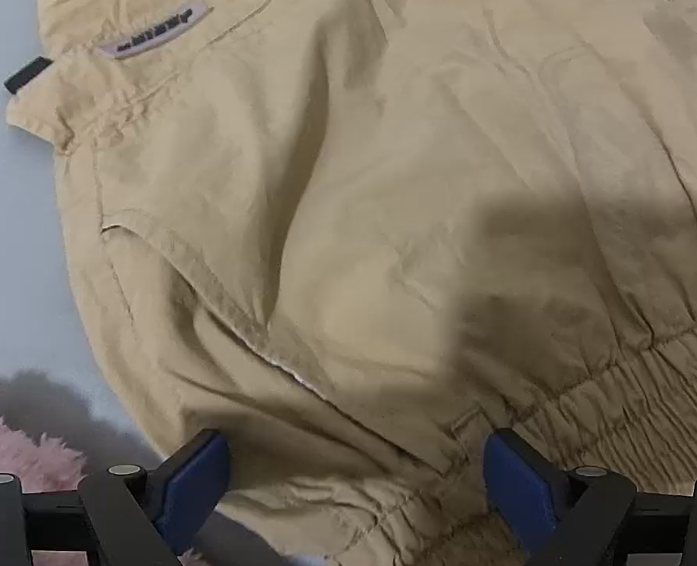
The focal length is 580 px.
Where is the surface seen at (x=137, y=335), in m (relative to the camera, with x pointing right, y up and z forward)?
(-0.067, -0.016, 0.176)

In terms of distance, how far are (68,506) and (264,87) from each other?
0.622ft

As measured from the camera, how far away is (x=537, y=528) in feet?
0.323

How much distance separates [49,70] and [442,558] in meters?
0.284

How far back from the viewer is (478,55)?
0.799 feet

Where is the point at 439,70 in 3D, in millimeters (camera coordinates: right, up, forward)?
(39, 93, 239)

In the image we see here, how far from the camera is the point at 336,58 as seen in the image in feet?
0.785

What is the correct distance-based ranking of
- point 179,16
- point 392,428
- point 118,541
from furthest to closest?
point 179,16 → point 392,428 → point 118,541

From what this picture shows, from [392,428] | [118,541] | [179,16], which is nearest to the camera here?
[118,541]

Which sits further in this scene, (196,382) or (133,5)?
(133,5)

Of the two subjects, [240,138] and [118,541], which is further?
[240,138]

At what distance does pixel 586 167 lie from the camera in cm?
19.6

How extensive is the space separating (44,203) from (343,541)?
17.8 cm

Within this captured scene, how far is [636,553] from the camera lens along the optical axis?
83mm

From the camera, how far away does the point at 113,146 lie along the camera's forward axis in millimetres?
223

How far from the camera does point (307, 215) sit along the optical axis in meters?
0.203

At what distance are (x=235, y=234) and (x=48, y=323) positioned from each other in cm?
7.6

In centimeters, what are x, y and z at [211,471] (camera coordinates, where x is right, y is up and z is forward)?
(-3.1, -4.2, 12.3)

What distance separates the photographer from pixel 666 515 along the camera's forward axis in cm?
8.1

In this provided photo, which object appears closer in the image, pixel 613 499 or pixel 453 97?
pixel 613 499

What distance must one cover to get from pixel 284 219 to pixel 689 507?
15.7cm

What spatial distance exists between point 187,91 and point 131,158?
0.044 m

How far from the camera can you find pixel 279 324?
0.593ft
